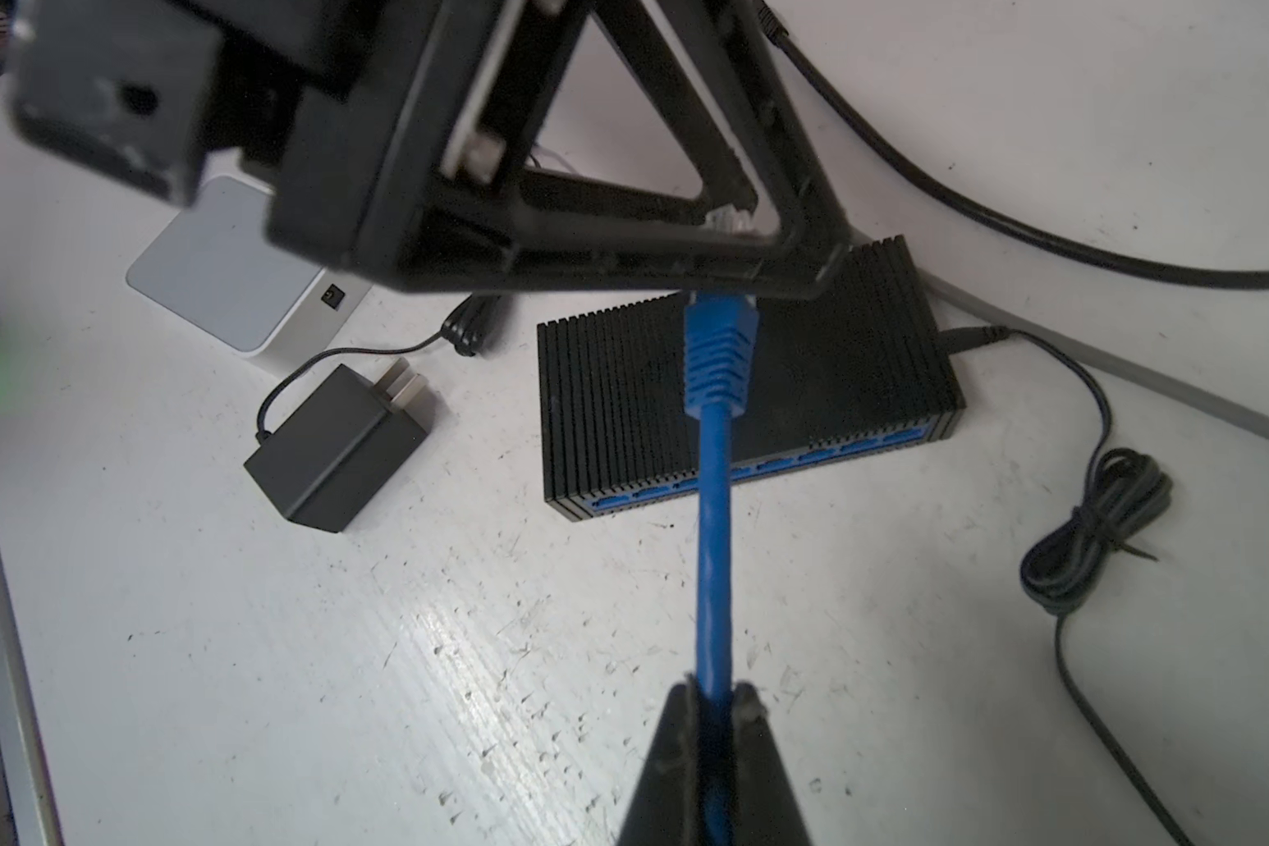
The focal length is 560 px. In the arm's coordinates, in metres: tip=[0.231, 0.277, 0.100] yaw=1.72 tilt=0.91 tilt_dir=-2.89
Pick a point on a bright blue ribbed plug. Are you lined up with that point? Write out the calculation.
Bright blue ribbed plug: pixel (721, 345)
Spot straight below the gripper: (743, 689)
Offset right in the image: about 0.003 m
Offset up in the image: about 0.063 m
Image right, in the arm's axes = (cos(yaw), sin(yaw)) = (cos(1.72), sin(1.72)) = (-0.149, 0.989)
Image up, in the arm's axes = (-sin(yaw), cos(yaw)) = (-0.989, -0.149)
Move = offset right * image right + offset up * image up = 0.003 * (-0.149, 0.989) + 0.063 * (-0.989, -0.149) = (-0.063, -0.006) m
New position = tip + move = (0.231, 0.277) + (-0.063, -0.006) = (0.168, 0.271) m
Length of the move = sqrt((-0.063)^2 + (-0.006)^2) = 0.063 m
Lined up (within 0.02 m)? 0.063 >= 0.02, so no
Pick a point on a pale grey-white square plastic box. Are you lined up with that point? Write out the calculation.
Pale grey-white square plastic box: pixel (226, 267)
Spot straight below the gripper: (743, 689)
Offset right in the image: about -0.230 m
Offset up in the image: about 0.161 m
Image right, in the arm's axes = (cos(yaw), sin(yaw)) = (cos(1.72), sin(1.72)) = (-0.149, 0.989)
Image up, in the arm's axes = (-sin(yaw), cos(yaw)) = (-0.989, -0.149)
Move = offset right * image right + offset up * image up = -0.230 * (-0.149, 0.989) + 0.161 * (-0.989, -0.149) = (-0.125, -0.251) m
New position = tip + move = (0.231, 0.277) + (-0.125, -0.251) = (0.106, 0.026) m
Length of the move = sqrt((-0.125)^2 + (-0.251)^2) = 0.280 m
Lined up (within 0.02 m)? 0.280 >= 0.02, so no
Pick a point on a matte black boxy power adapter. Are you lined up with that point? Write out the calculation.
Matte black boxy power adapter: pixel (336, 448)
Spot straight below the gripper: (743, 689)
Offset right in the image: about -0.147 m
Offset up in the image: about 0.075 m
Image right, in the arm's axes = (cos(yaw), sin(yaw)) = (cos(1.72), sin(1.72)) = (-0.149, 0.989)
Image up, in the arm's axes = (-sin(yaw), cos(yaw)) = (-0.989, -0.149)
Move = offset right * image right + offset up * image up = -0.147 * (-0.149, 0.989) + 0.075 * (-0.989, -0.149) = (-0.052, -0.157) m
New position = tip + move = (0.231, 0.277) + (-0.052, -0.157) = (0.179, 0.120) m
Length of the move = sqrt((-0.052)^2 + (-0.157)^2) = 0.165 m
Lined up (within 0.02 m)? 0.165 >= 0.02, so no
